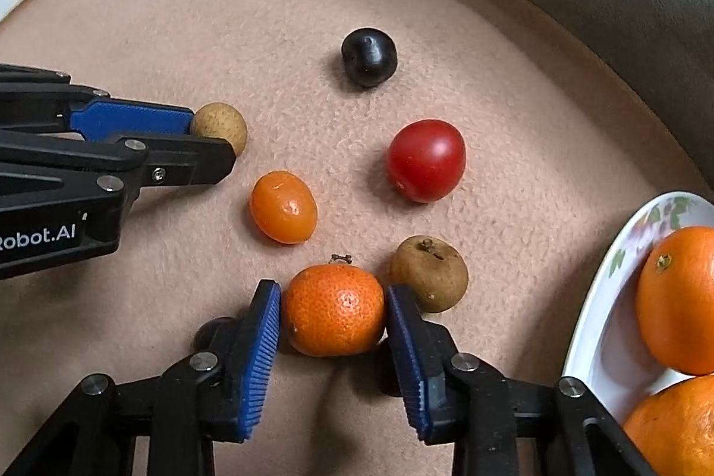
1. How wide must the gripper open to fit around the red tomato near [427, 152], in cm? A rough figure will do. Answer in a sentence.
It measures about 3 cm.
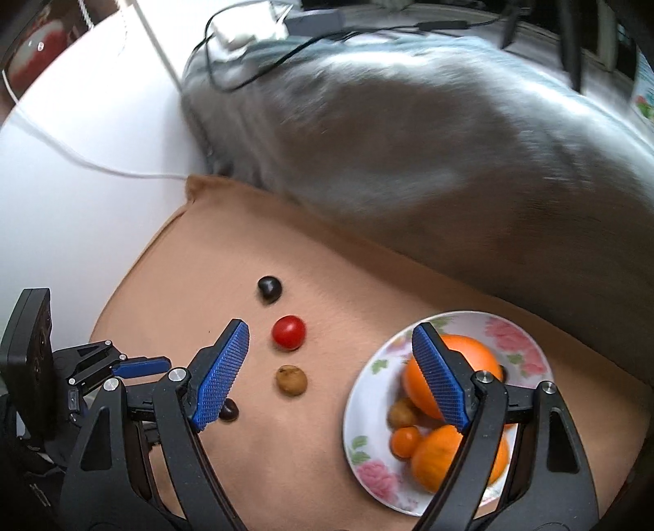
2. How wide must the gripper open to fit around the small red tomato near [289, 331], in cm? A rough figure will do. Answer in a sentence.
It measures about 3 cm.
